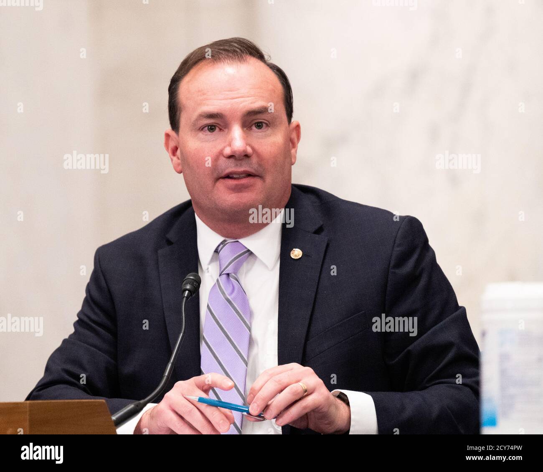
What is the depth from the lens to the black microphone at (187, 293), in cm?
302.4
